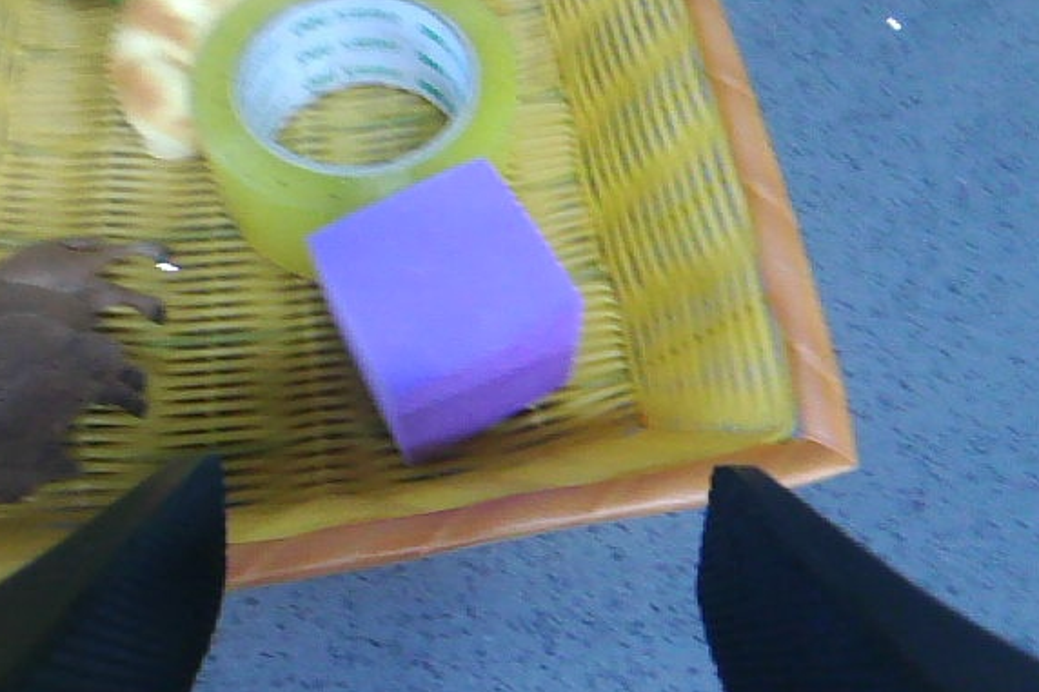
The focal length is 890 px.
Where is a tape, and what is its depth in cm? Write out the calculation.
Pixel: (333, 28)
Edges: (215, 175), (487, 10)
Span in the image = sqrt((487 - 215)^2 + (175 - 10)^2) = 318 px
True span ≈ 11.0 cm
Depth = focal length * true span / span in the image = 890 * 11.0 / 318 = 30.8 cm
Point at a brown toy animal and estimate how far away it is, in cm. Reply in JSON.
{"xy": [22, 360], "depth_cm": 26.0}
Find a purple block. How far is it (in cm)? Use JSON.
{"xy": [455, 302], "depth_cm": 24.5}
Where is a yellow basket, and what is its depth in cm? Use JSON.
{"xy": [643, 169], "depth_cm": 31.4}
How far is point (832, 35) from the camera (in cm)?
39.4
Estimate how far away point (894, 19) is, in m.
0.400
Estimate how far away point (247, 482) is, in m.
0.279
